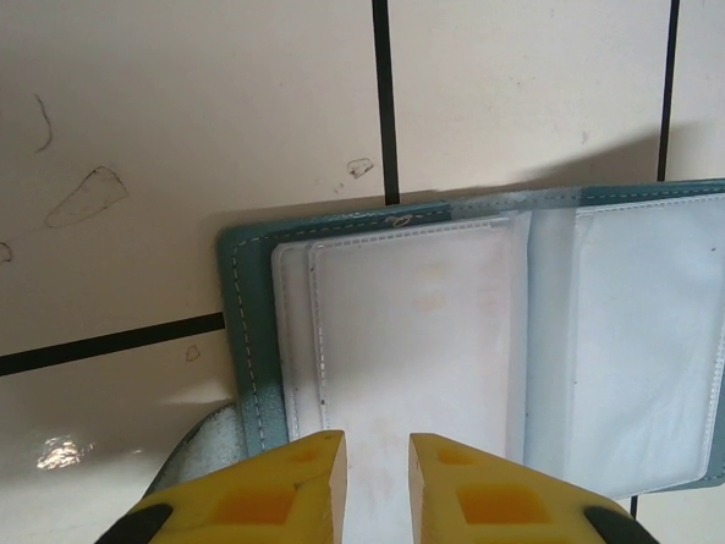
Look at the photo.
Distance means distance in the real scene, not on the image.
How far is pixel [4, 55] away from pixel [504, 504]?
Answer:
About 4.3 inches
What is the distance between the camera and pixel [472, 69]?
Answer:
About 4.8 inches
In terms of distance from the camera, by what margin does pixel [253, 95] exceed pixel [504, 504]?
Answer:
About 1.3 inches
